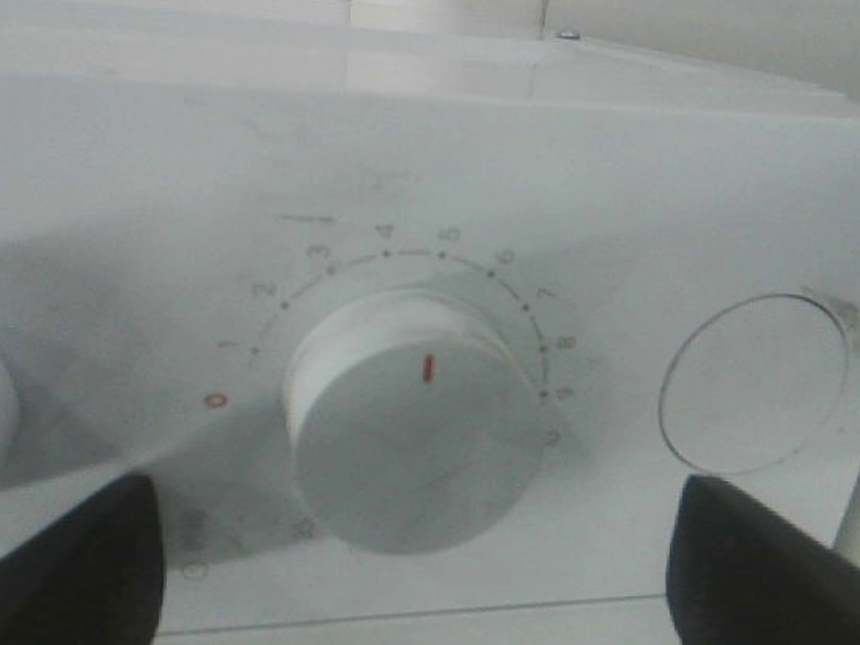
Question: If this photo were rotated 90 degrees clockwise, would the round button at (757, 384) be below or above the white dial?
1. above
2. below
Answer: 2

Question: If the round button at (757, 384) stays put and the white dial is nudged so they touch, which way is the white dial nudged, left or right, as the camera sees it?
1. left
2. right
Answer: 2

